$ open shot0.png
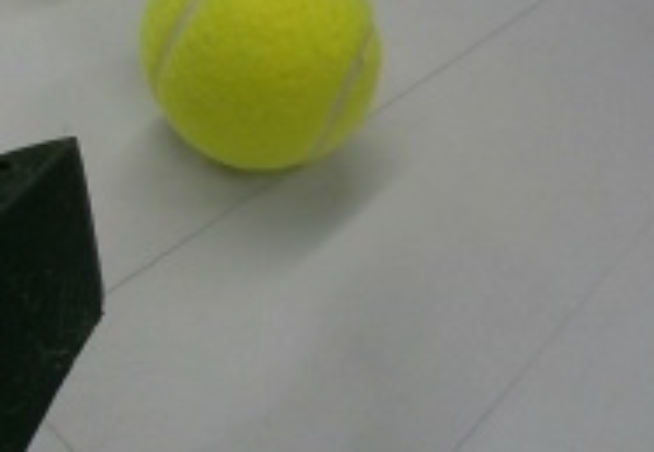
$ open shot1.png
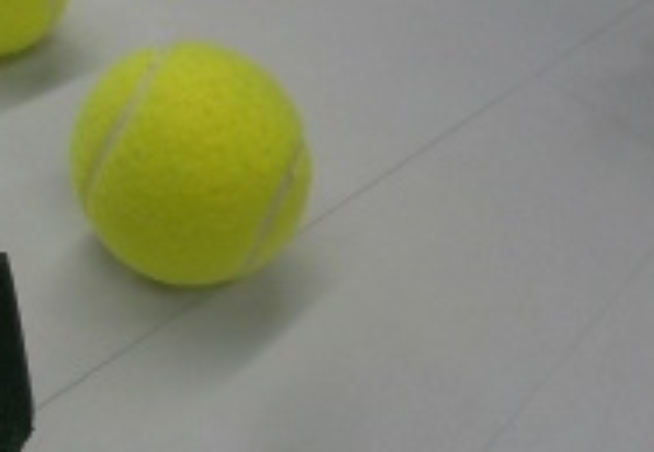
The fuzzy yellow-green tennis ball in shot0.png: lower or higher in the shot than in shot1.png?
higher
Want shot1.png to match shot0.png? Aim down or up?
down
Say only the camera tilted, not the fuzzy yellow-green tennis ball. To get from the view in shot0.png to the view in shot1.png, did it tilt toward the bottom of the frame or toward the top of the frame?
toward the top of the frame
